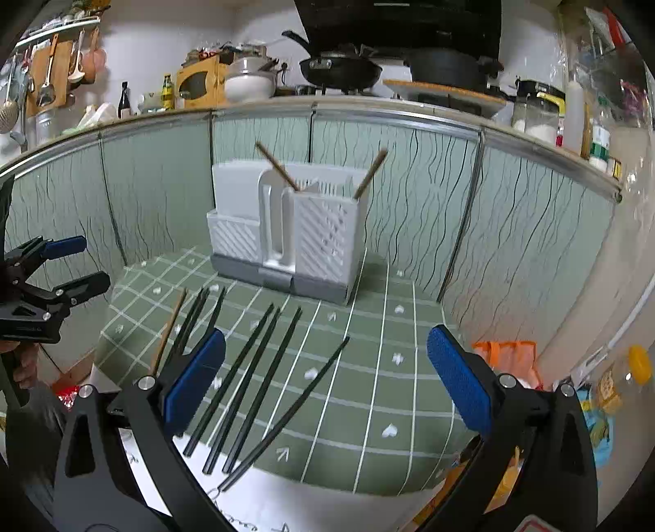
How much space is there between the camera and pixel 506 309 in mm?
564

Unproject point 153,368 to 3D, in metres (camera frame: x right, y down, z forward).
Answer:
(-0.210, 0.132, 0.236)

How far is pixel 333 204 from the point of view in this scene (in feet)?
0.966

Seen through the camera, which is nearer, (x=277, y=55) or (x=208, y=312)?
(x=208, y=312)

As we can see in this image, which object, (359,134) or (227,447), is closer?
(227,447)

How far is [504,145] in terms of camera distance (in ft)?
1.351

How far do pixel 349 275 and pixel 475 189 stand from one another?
15.63 inches

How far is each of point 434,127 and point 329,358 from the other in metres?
0.536

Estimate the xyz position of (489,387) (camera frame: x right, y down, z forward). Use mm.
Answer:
(55, 42, 63)

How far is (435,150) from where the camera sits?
1.681 ft

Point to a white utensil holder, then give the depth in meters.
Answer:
(287, 237), 0.348 meters

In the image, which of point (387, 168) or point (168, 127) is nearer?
point (387, 168)

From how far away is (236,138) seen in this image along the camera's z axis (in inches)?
30.13

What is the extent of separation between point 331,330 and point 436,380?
0.154 meters

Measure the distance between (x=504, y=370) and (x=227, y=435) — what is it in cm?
63.8

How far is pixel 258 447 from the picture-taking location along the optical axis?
0.184 m

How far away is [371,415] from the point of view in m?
0.225

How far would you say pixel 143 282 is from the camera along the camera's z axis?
0.367 m

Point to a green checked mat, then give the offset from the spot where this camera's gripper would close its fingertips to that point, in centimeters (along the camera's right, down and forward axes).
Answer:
(389,368), offset (7.7, 9.3, 14.9)
